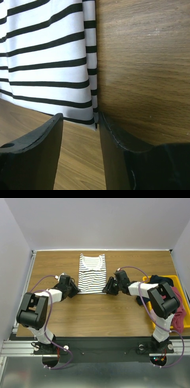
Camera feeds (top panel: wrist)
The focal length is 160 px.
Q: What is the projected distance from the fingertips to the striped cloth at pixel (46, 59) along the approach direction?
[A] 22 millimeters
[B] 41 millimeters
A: B
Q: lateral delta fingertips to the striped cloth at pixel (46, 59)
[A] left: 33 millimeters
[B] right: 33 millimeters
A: A
